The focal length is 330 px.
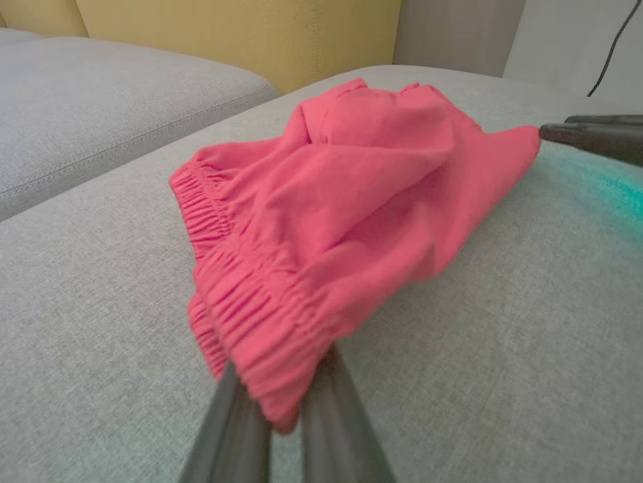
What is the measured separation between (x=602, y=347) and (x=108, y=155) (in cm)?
52.4

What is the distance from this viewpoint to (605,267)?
20.5cm

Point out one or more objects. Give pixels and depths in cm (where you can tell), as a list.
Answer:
- garment [317,229]
- yellow backrest [230,34]: 69.0 cm

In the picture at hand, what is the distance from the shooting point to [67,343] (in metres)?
0.139

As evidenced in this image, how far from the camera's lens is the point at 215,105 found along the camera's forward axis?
531 mm

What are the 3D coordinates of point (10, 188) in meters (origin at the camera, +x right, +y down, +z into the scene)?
(-0.374, -0.066, 0.348)

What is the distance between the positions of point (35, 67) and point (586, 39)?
4.024ft

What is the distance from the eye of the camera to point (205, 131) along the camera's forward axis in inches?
13.83

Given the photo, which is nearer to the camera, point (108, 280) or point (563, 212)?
point (108, 280)

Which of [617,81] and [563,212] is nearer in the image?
[563,212]

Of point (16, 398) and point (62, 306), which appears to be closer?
point (16, 398)

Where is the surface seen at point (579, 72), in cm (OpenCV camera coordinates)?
(61.4, -40.5, 84.3)

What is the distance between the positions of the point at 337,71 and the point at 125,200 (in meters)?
0.561

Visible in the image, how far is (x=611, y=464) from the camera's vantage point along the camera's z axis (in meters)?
0.129

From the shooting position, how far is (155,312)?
0.154 m

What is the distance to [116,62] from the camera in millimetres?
616

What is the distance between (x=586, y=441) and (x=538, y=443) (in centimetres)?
2.1

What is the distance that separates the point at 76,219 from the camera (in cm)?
22.3
